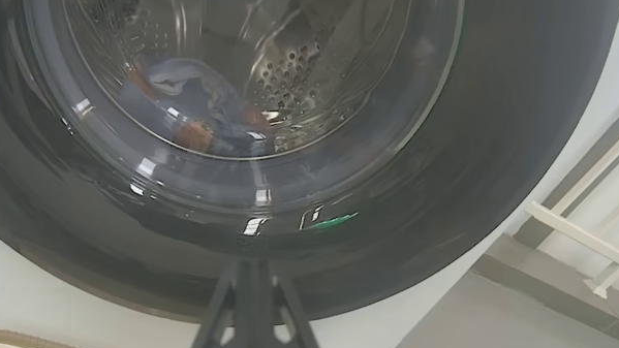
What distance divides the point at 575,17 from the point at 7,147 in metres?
0.385

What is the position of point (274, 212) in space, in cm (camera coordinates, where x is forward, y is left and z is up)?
(41.8, 3.0, -3.3)

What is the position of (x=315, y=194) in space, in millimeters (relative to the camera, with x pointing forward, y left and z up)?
(417, -5, -18)

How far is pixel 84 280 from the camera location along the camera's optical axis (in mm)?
382

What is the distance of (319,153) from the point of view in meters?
0.421

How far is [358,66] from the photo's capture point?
1.270 ft

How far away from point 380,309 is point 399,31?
0.894ft

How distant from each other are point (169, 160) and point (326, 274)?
15.9cm

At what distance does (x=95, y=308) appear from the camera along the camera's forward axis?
1.488 feet

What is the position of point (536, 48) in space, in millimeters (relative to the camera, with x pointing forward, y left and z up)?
(339, -148, 82)

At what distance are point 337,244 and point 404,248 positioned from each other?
0.053 m

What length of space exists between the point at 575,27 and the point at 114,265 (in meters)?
0.362

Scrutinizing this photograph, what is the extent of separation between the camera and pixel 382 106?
0.392m

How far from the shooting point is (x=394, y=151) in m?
0.392

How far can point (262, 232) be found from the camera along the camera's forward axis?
1.342 feet

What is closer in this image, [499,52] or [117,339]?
[499,52]

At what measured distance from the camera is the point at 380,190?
15.76 inches

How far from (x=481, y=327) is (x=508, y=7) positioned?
3.280 feet

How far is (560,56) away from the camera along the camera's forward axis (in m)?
0.338
